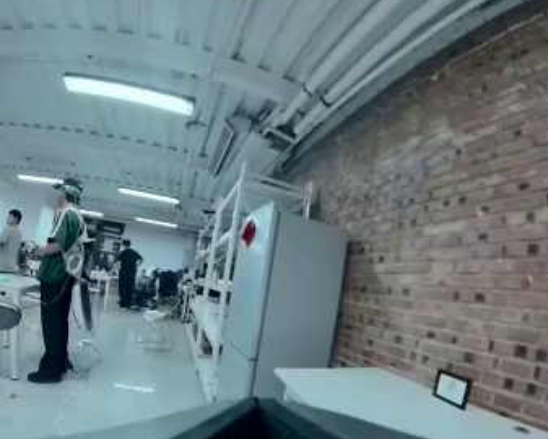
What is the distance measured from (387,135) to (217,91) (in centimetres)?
182.1

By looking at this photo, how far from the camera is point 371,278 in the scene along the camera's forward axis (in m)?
1.34

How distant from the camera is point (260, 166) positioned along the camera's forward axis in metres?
3.30

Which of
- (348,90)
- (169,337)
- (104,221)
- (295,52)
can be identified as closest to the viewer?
(348,90)

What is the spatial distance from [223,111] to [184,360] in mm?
3048

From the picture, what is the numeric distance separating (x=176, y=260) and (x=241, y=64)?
3517 mm

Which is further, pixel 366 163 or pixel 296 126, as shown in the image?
pixel 296 126

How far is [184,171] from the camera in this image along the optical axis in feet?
14.14

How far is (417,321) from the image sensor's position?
982 millimetres

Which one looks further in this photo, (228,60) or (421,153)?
(228,60)

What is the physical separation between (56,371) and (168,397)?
1039 millimetres

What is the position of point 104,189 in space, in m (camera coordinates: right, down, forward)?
(-3.352, -0.742, 4.414)

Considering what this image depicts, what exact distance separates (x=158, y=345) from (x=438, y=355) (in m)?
3.40

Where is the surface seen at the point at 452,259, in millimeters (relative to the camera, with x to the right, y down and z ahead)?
(781, 138, 935)

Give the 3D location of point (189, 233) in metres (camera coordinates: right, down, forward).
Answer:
(-1.641, 0.231, 4.636)

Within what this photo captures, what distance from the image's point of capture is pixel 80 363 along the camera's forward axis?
5.891ft

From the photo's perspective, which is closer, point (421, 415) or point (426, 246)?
point (421, 415)

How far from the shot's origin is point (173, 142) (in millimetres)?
3586

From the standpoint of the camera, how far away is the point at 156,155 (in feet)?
12.11

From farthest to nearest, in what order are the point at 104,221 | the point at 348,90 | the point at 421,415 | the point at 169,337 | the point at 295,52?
the point at 104,221 > the point at 169,337 > the point at 295,52 > the point at 348,90 > the point at 421,415

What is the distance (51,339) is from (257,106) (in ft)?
9.97

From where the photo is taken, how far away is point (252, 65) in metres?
2.17

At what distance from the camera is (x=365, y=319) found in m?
1.28
